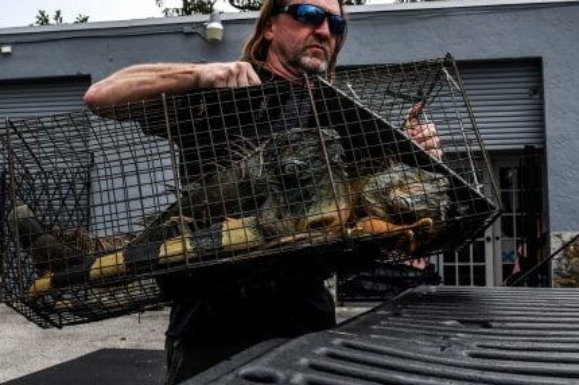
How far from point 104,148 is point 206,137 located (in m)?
0.37

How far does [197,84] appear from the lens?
67.6 inches

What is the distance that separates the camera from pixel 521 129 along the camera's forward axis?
9059mm

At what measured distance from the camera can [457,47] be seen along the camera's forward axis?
9.10m

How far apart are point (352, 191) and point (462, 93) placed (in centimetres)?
54

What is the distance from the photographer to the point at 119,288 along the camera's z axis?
1600mm

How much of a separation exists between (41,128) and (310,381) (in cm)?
117

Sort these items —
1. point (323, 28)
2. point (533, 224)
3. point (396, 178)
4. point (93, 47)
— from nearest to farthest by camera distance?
point (396, 178) → point (323, 28) → point (533, 224) → point (93, 47)

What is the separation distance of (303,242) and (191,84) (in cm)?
53

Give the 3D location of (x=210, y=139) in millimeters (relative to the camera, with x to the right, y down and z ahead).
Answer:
(-200, -136, 1781)

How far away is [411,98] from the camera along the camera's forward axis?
87.0 inches

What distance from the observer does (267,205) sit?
159 centimetres

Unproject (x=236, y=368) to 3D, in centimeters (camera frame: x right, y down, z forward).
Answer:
(-9, 29, 116)

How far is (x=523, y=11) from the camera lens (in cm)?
892

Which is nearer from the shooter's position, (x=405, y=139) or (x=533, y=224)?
(x=405, y=139)

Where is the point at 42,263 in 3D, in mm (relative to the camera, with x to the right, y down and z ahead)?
(-573, 163, 1643)

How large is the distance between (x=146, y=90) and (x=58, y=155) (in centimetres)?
48

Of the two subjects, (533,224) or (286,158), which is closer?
(286,158)

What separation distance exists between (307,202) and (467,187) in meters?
0.38

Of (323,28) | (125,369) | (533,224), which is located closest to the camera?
(323,28)

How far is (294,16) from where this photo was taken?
216cm

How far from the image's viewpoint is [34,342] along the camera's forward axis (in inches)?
280

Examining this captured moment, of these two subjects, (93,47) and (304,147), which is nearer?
(304,147)
